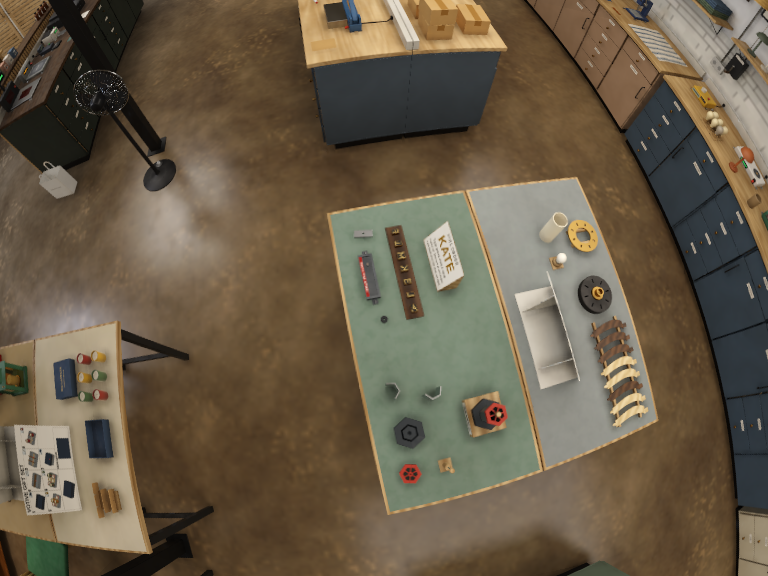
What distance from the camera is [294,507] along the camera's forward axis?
2028 millimetres

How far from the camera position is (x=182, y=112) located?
2.977 m

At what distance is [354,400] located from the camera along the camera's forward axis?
224.9 cm

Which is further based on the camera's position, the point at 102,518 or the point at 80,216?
the point at 80,216

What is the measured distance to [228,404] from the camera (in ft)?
7.269

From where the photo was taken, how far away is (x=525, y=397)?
1445 millimetres

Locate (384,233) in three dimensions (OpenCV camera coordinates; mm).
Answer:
(2, -238, 1658)

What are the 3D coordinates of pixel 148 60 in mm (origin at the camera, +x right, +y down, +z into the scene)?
(-2718, -2626, 3284)

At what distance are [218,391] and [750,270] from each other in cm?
374.5

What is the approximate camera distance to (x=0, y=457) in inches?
45.50

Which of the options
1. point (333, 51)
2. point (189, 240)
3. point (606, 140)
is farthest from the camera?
point (606, 140)

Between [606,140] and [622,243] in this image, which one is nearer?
[622,243]

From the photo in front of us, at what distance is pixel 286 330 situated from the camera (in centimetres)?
237.5

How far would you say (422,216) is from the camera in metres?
1.687

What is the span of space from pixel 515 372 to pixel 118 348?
177.5 cm

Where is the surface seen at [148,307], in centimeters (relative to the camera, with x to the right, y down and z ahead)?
(-169.7, 14.1, 239.9)

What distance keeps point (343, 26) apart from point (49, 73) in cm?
275.1

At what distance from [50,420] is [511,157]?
139.42 inches

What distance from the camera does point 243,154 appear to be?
9.200 feet

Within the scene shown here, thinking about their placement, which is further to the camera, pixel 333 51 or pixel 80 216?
pixel 80 216

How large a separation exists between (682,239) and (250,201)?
11.371ft

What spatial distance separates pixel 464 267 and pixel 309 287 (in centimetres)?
119.4

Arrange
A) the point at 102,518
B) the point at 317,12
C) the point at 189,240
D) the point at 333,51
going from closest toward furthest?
the point at 102,518 → the point at 333,51 → the point at 317,12 → the point at 189,240
